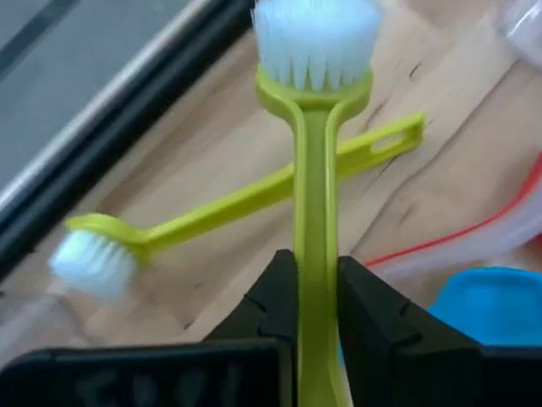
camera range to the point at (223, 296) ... 20.4 cm
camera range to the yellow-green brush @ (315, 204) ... 10.2 cm
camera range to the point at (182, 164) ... 21.6 cm
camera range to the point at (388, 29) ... 21.3 cm
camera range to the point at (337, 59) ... 10.9 cm
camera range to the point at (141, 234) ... 17.9 cm
